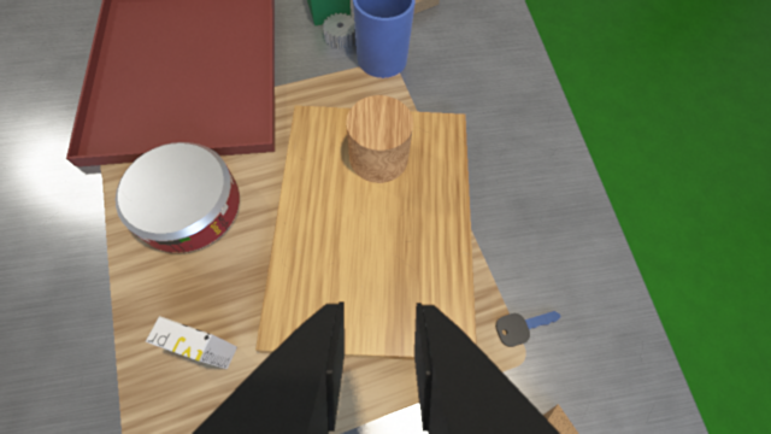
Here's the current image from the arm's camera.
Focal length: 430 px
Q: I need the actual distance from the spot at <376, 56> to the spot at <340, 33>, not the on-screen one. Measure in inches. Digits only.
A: 2.3
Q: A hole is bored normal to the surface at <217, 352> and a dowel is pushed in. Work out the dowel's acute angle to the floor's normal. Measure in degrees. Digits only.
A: 90
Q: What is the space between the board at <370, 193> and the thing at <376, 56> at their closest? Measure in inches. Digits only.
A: 2.0
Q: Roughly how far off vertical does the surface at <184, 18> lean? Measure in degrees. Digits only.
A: 90
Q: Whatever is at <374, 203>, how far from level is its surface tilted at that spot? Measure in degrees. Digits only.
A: 0
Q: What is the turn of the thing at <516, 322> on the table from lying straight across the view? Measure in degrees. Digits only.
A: 16
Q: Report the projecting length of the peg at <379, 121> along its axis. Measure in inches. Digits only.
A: 1.9
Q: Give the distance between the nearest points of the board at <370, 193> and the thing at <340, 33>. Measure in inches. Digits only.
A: 3.4
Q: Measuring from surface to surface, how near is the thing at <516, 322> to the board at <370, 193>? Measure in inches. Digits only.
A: 0.7
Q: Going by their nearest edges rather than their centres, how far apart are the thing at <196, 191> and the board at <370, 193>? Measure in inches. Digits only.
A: 1.4
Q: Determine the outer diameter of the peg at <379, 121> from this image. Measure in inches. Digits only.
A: 2.0
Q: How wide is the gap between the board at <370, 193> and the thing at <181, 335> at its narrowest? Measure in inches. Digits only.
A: 0.7
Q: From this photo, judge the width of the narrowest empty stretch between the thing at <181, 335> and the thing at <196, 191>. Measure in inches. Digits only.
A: 2.4
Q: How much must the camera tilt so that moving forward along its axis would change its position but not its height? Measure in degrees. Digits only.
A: 65
